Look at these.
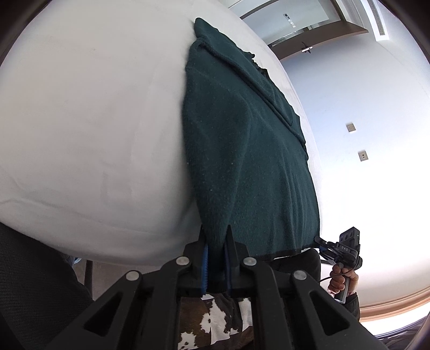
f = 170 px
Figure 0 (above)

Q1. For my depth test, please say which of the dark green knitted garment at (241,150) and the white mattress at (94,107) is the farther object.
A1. dark green knitted garment

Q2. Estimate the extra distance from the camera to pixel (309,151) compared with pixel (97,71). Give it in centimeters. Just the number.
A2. 47

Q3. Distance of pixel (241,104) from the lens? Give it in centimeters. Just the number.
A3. 20

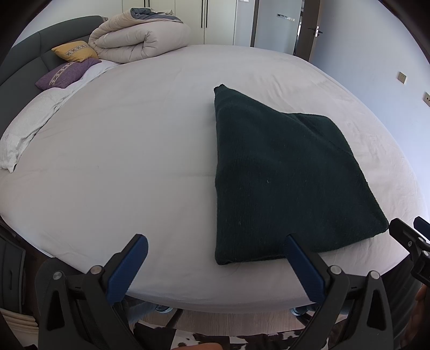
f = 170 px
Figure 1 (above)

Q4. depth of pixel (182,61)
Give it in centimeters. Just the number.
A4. 57

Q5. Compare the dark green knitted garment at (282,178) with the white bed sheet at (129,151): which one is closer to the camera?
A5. dark green knitted garment

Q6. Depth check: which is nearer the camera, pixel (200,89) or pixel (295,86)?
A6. pixel (200,89)

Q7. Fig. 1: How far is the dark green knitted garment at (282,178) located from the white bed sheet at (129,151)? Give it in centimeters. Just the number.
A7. 22

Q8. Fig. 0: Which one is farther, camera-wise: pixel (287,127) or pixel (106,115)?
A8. pixel (287,127)

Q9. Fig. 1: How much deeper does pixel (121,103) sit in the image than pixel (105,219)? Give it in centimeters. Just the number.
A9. 17

